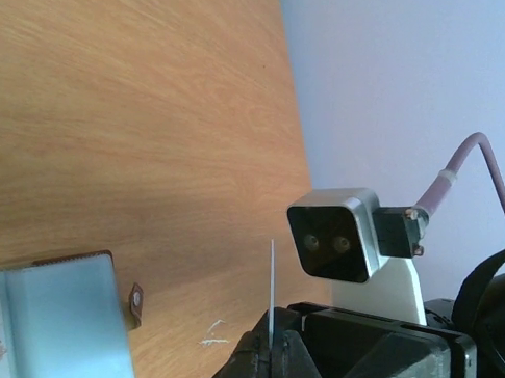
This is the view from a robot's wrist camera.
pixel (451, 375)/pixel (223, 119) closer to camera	pixel (451, 375)
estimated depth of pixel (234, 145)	502 millimeters
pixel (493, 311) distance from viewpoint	211 millimeters
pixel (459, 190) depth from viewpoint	651 millimeters
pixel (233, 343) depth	409 millimeters
